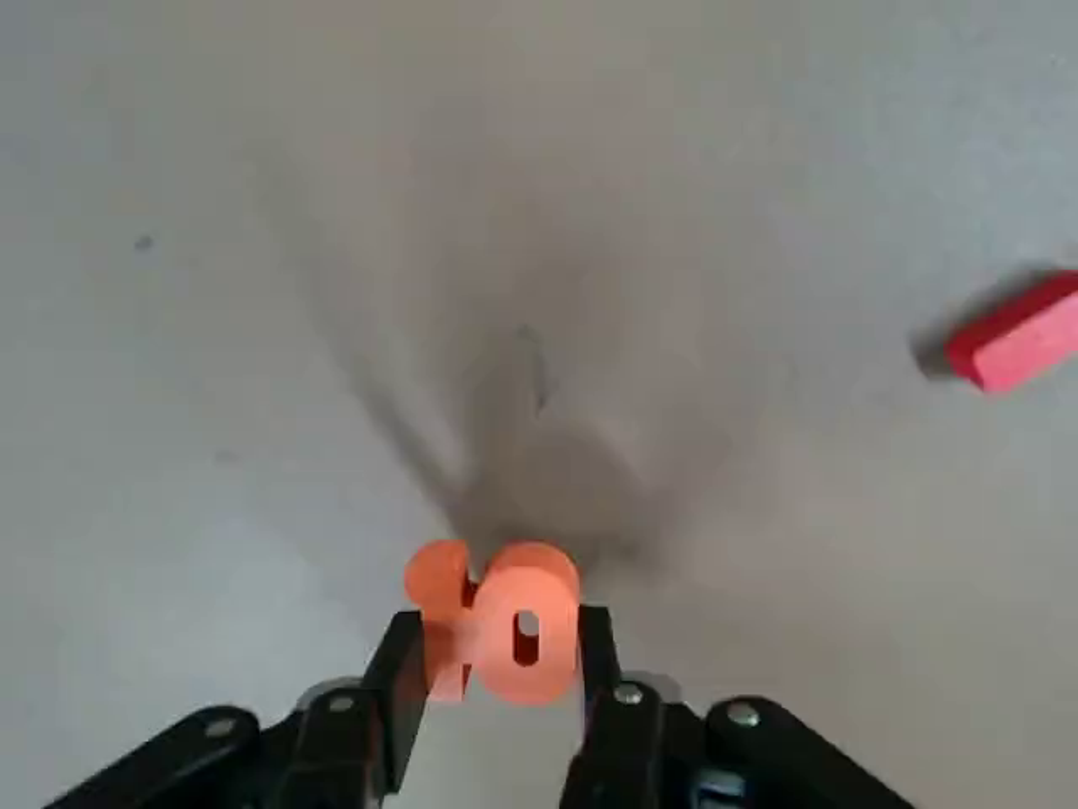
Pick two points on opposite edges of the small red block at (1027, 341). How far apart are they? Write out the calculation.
Physical size: about 1.7 cm
Edges: (1006, 304), (1044, 370)
Size in the image = sqrt((1044 - 1006)^2 + (370 - 304)^2) = 76 px
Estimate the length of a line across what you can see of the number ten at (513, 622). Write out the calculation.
Physical size: about 3.4 cm
Edges: (422, 621), (576, 624)
Size in the image = sqrt((576 - 422)^2 + (624 - 621)^2) = 154 px
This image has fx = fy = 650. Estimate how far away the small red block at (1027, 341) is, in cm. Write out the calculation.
Distance from the camera = focal length * physical size / size in the image = 650 * 1.7 / 76 = 14.5 cm
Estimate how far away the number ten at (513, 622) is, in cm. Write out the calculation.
Distance from the camera = focal length * physical size / size in the image = 650 * 3.4 / 154 = 14.4 cm
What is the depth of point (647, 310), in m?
0.15
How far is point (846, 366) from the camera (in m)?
0.16
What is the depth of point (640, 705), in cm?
10.4
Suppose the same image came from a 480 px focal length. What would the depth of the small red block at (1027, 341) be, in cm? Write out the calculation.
Distance from the camera = focal length * physical size / size in the image = 480 * 1.7 / 76 = 10.7 cm
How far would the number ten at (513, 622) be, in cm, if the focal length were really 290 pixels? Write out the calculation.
Distance from the camera = focal length * physical size / size in the image = 290 * 3.4 / 154 = 6.4 cm
